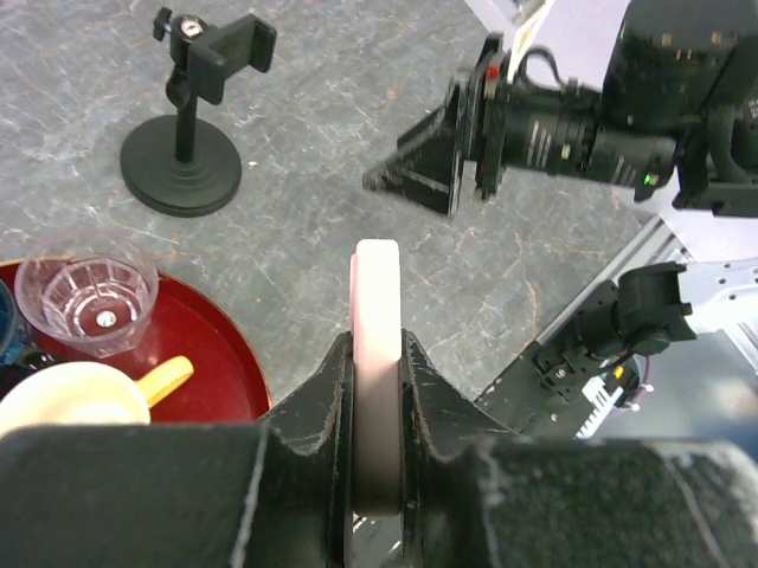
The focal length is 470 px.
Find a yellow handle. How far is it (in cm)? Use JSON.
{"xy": [169, 375], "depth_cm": 30.9}
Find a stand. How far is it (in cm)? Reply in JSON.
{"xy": [180, 165], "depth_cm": 44.8}
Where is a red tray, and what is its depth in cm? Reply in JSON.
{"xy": [227, 391], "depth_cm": 40.8}
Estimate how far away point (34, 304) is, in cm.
31.5
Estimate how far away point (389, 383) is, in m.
0.11
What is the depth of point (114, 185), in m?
0.43
